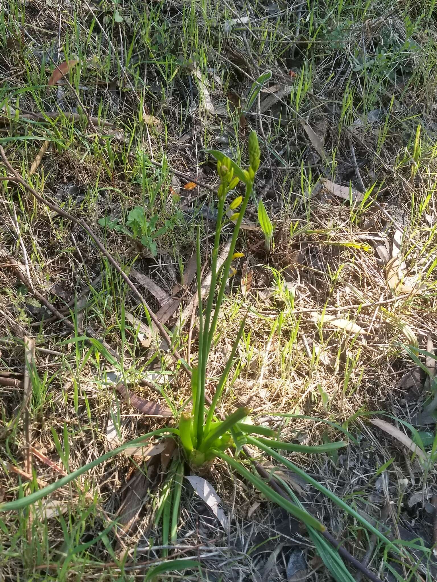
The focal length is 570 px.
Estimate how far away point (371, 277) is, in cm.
88.2
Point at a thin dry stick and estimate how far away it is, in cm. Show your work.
Position in the image: (27, 416)
Endpoints: (29, 337), (29, 542)
Span in pixels = 542 - 337 = 205 px
True span ≈ 24.1 cm
Depth = focal length × true span / span in pixels = 570 × 24.1 / 205 = 67.0 cm
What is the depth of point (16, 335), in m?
0.739
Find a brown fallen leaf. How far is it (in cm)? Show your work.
Position in the image: (133, 500)
Endpoints: (117, 547), (142, 470)
Span in pixels = √((142 - 117)² + (547 - 470)²) = 81 px
True span ≈ 9.1 cm
Depth = focal length × true span / span in pixels = 570 × 9.1 / 81 = 64.0 cm
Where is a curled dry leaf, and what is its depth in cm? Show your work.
Position in the image: (399, 269)
Endpoints: (395, 230), (404, 293)
Span in pixels = √((404 - 395)² + (293 - 230)²) = 64 px
True span ≈ 9.7 cm
Depth = focal length × true span / span in pixels = 570 × 9.7 / 64 = 86.4 cm
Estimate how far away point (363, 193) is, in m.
0.966
